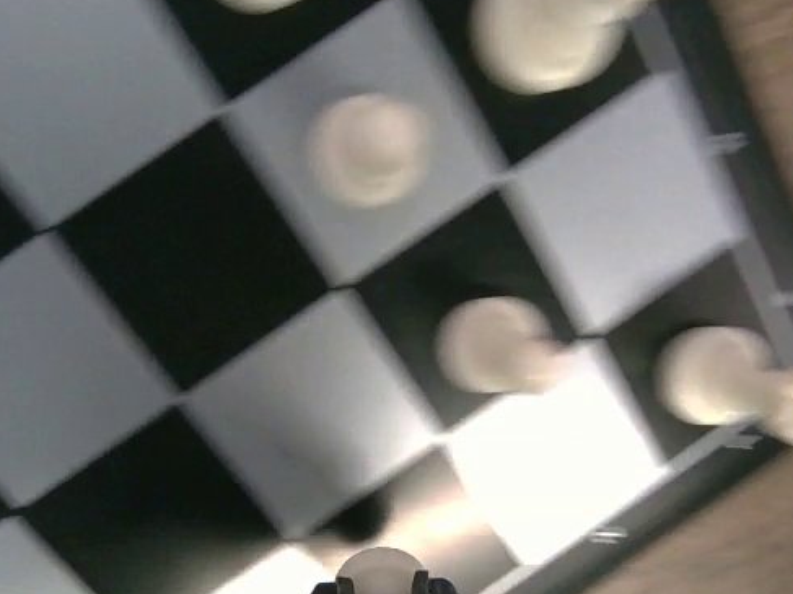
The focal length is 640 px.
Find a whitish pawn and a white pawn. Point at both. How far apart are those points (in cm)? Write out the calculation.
Whitish pawn: pixel (495, 345), depth ≈ 9.7 cm
White pawn: pixel (380, 573), depth ≈ 9.1 cm
Difference in the image plane ≈ 3.7 cm
Depth difference = 9.7 - 9.1 = 0.6 cm
Total distance = sqrt(difference in the image plane^2 + depth difference^2) = sqrt(3.7^2 + 0.6^2) = 3.7 cm
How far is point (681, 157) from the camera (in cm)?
10.7
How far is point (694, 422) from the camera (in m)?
0.120
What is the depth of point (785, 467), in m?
0.146
